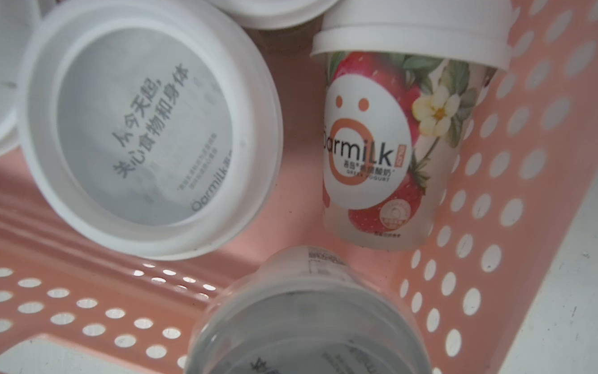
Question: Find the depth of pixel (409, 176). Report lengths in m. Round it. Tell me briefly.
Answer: Looks like 0.12 m.

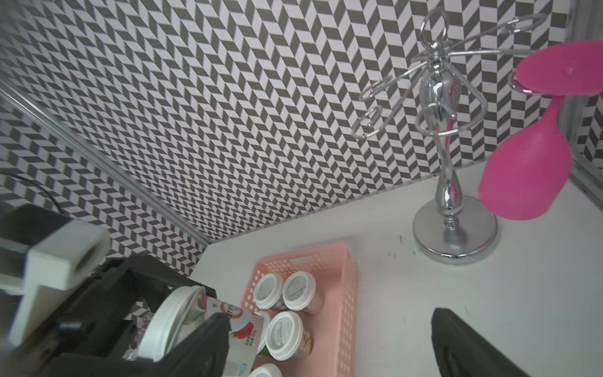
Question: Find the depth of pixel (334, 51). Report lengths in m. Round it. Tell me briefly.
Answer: Looks like 0.42 m.

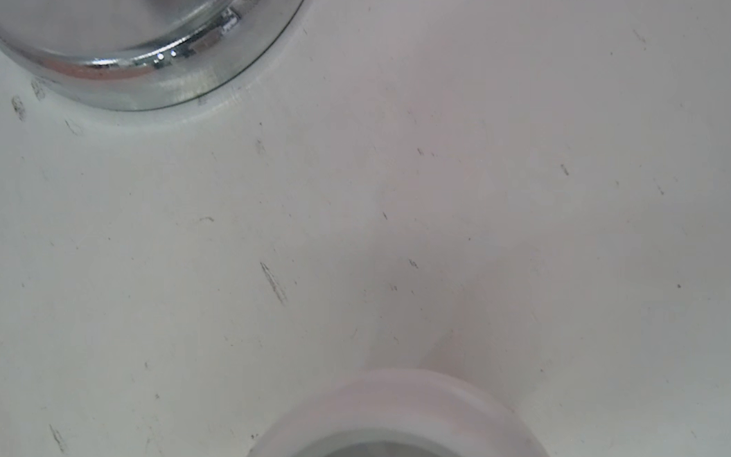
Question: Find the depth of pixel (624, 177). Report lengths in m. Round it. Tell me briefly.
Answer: Looks like 0.17 m.

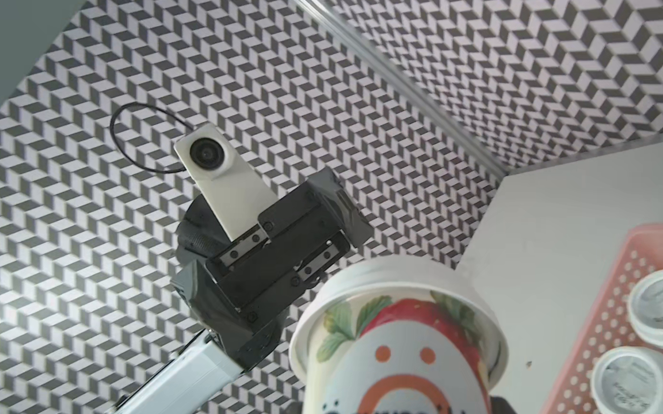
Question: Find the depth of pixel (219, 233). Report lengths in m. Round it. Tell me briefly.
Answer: Looks like 0.28 m.

